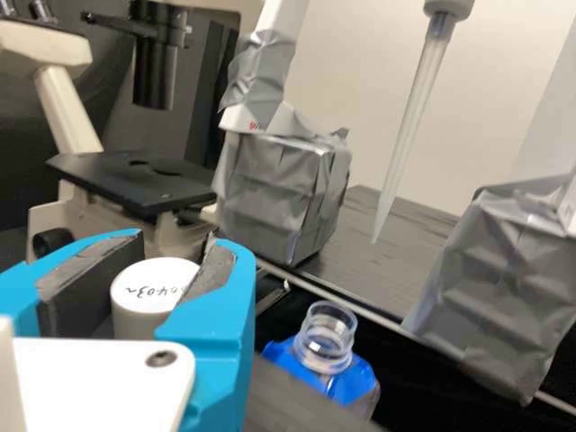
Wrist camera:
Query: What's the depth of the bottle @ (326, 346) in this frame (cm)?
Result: 26.1 centimeters
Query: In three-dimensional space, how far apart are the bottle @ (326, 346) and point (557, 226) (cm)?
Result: 16.4 centimeters
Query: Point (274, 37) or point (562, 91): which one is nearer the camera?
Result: point (274, 37)
